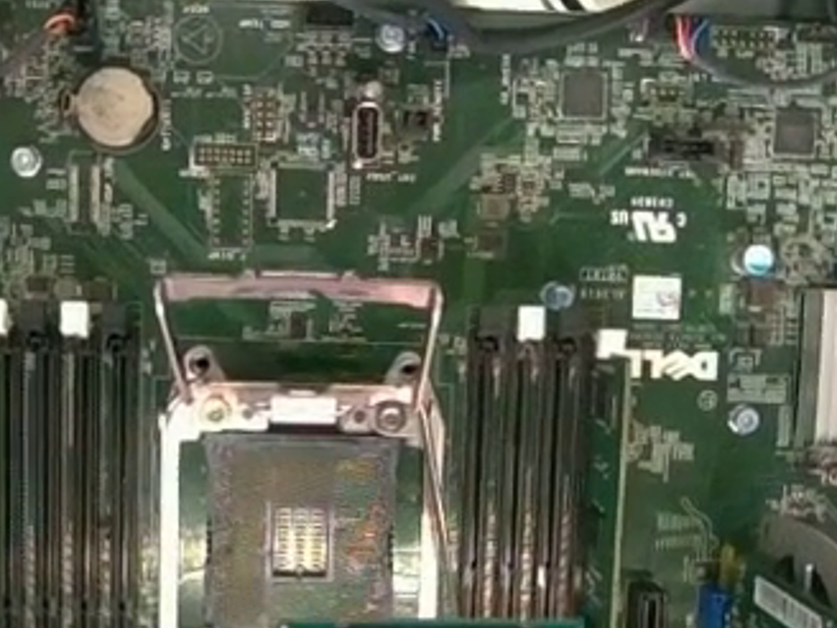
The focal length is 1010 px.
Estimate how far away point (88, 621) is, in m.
0.28
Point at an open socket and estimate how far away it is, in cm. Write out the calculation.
Position in the image: (302, 534)
Edges: (160, 496), (438, 494)
Apparent span = sqrt((438 - 160)^2 + (496 - 494)^2) = 278 px
Real span: about 7.6 cm
Depth = focal length * real span / apparent span = 1010 * 7.6 / 278 = 27.6 cm
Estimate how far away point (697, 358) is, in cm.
27.9
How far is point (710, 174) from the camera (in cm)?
27.5
